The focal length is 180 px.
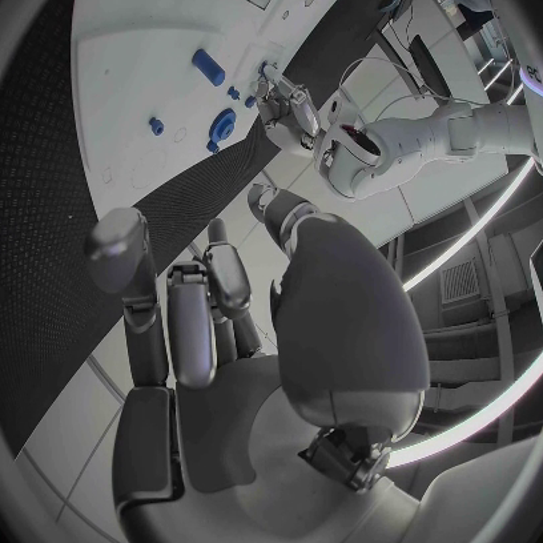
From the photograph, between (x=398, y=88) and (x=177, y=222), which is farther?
(x=398, y=88)

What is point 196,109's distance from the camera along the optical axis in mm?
193

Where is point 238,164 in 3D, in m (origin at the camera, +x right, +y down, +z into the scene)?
(-0.121, -0.317, 0.612)

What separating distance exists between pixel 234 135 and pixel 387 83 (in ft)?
4.467

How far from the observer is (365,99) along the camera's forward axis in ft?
3.347

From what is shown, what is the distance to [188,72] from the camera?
0.125m

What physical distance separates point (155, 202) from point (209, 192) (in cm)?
28.8

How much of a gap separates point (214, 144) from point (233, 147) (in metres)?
0.165

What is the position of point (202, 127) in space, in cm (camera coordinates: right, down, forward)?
(-11.2, -18.7, 24.2)

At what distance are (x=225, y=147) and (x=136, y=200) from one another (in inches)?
9.68

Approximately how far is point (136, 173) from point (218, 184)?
0.429m

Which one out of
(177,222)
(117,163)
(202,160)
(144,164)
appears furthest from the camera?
(177,222)

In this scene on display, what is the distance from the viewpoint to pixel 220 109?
242 millimetres

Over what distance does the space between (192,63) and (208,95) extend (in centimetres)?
7.4

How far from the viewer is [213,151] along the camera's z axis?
0.307 m

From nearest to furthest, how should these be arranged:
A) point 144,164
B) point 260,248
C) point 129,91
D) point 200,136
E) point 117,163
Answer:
point 129,91 → point 117,163 → point 144,164 → point 200,136 → point 260,248

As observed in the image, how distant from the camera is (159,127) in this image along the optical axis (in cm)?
13.7

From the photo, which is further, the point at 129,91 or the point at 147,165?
the point at 147,165

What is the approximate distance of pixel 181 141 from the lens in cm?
22.3

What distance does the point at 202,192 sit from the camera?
19.86 inches

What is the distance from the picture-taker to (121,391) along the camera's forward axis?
92.8 centimetres

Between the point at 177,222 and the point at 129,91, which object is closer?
the point at 129,91

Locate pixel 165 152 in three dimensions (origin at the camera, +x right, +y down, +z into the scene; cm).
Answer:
(-15.3, -13.5, 20.8)
